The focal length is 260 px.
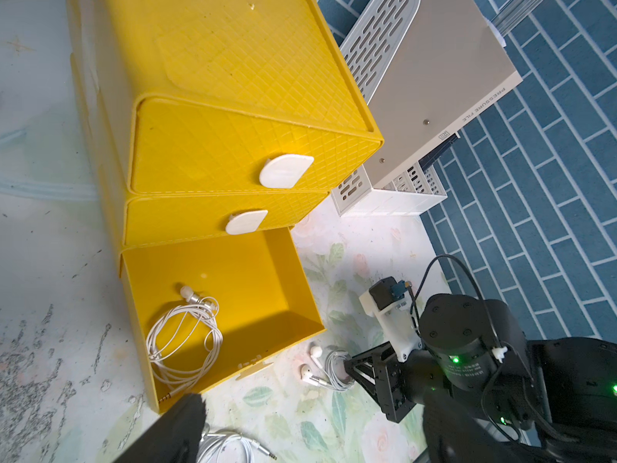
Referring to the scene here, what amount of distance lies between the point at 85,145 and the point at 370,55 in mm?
433

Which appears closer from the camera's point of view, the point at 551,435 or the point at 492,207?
the point at 551,435

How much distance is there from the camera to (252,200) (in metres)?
0.226

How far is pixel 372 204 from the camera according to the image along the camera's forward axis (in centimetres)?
52.5

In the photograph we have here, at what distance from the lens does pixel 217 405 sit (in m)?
0.267

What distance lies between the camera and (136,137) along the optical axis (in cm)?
12.9

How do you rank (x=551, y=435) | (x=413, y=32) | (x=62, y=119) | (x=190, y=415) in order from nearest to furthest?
(x=190, y=415) → (x=551, y=435) → (x=62, y=119) → (x=413, y=32)

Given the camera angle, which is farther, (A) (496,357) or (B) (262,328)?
(B) (262,328)

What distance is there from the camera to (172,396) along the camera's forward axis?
0.244m

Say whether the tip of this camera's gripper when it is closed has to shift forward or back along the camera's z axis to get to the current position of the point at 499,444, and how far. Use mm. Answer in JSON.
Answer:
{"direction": "back", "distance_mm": 31}

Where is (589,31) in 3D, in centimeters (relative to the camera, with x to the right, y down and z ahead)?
(55.7, -36.9, 53.1)

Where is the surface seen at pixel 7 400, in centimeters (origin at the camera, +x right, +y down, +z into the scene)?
(-23.0, 12.0, 19.3)

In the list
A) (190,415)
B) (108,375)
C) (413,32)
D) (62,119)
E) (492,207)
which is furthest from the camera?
(492,207)

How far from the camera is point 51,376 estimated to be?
21.1 centimetres

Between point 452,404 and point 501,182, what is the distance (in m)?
0.716

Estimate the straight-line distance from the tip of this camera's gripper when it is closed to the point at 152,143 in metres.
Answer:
0.132

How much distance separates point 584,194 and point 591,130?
0.116 metres

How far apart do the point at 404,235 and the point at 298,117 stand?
537 mm

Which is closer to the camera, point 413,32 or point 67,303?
point 67,303

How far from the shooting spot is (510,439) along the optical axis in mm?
206

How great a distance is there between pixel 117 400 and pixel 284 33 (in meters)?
0.321

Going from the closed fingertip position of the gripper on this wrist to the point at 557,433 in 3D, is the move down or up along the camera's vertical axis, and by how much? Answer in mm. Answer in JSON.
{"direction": "down", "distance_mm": 83}

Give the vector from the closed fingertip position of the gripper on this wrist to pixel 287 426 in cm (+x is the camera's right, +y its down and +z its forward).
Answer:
(-2.7, 16.1, 20.5)

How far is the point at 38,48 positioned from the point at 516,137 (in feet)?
2.794

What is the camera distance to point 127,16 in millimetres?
123

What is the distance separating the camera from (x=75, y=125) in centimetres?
30.8

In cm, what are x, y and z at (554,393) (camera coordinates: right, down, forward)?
(20.0, 12.3, 19.9)
